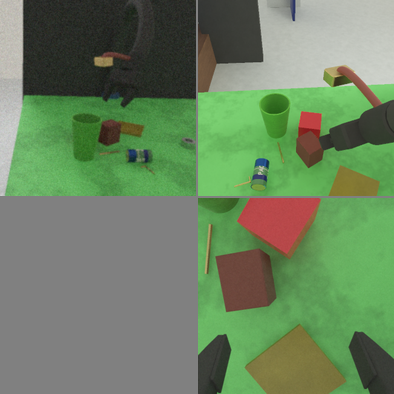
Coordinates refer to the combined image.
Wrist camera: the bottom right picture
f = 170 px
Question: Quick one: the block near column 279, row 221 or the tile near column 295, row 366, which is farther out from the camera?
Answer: the tile

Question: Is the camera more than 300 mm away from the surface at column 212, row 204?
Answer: no

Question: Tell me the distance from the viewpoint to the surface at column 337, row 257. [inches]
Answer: ~8.3 in

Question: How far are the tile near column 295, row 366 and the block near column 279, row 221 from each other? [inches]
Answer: ~6.7 in

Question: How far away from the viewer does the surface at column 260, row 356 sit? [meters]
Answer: ~0.218 m

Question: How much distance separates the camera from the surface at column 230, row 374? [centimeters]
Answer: ~22.9 cm

